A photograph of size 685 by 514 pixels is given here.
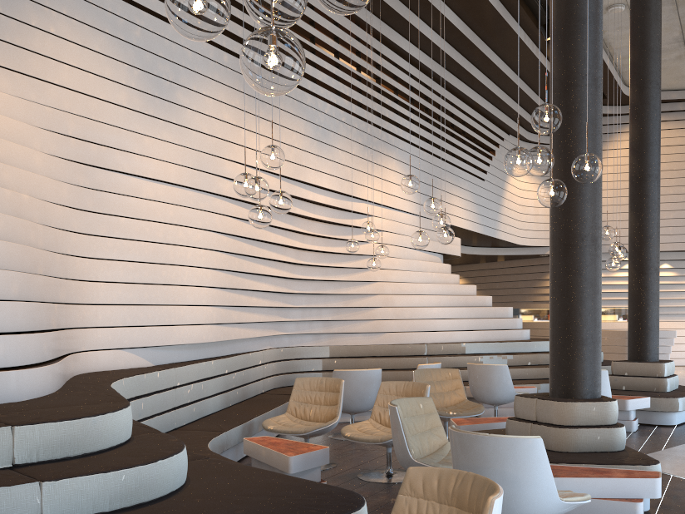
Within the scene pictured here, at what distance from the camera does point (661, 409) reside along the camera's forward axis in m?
8.30

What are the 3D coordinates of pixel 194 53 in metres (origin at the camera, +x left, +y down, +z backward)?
(1.36, -1.86, -7.06)

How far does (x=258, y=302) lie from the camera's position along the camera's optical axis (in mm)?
8398

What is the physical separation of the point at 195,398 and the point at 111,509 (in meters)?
3.82

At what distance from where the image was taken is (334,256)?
9882 millimetres

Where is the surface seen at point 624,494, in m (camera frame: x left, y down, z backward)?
(-1.66, 1.39, -4.16)

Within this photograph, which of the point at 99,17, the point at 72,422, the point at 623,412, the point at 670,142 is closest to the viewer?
the point at 72,422

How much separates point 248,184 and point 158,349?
87.9 inches

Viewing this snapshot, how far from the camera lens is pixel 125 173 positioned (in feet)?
20.4

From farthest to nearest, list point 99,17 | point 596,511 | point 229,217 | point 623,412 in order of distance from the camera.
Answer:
1. point 623,412
2. point 229,217
3. point 99,17
4. point 596,511

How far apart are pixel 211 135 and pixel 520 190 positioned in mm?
11013

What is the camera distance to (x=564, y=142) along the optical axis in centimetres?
546

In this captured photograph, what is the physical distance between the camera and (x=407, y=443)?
456cm

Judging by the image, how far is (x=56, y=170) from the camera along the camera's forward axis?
5.50 m

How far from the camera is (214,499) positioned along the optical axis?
3.06m

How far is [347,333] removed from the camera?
10263 mm

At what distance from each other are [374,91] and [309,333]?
343 cm

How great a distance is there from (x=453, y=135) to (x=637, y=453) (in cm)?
906

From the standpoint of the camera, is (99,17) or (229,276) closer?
(99,17)

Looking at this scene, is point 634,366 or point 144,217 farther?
point 634,366

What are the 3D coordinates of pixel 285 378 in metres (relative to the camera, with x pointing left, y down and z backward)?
(0.76, 1.63, -9.69)

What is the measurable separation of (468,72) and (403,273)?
4100 millimetres

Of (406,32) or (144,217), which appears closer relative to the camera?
(144,217)
